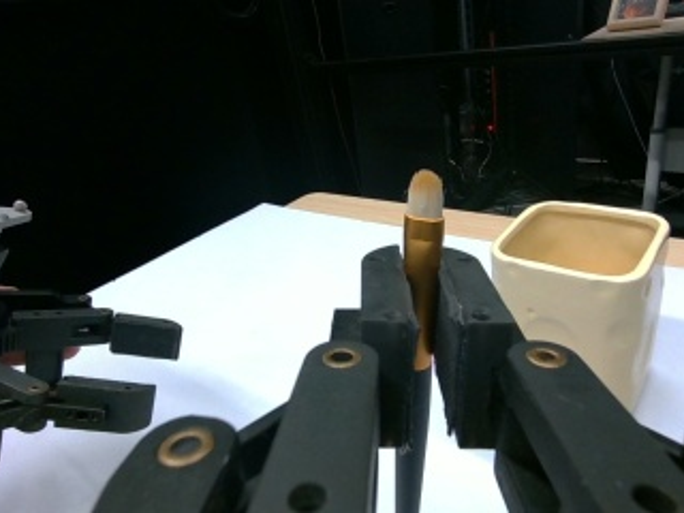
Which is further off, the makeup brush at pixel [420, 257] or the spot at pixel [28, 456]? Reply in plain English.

When the makeup brush at pixel [420, 257] and the spot at pixel [28, 456] are compared by camera distance, the farther is the spot at pixel [28, 456].

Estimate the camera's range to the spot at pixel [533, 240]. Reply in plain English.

From the lens, the spot at pixel [533, 240] is about 0.298 metres away.

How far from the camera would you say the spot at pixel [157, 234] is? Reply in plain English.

Seen from the camera, the spot at pixel [157, 234] lies at a depth of 1.425 metres.

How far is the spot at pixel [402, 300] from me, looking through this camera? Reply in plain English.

The camera sees the spot at pixel [402, 300] at a depth of 0.081 metres.

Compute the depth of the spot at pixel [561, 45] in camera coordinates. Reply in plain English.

From the lens, the spot at pixel [561, 45] is about 0.965 metres away.

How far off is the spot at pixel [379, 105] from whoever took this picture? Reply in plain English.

From the viewpoint of this photo, the spot at pixel [379, 105] is 1.637 metres away.

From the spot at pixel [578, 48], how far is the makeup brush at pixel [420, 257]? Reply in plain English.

The 3D distance between the spot at pixel [578, 48] and the makeup brush at pixel [420, 257] comes to 1.075 metres.

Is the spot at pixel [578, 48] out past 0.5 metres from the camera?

yep

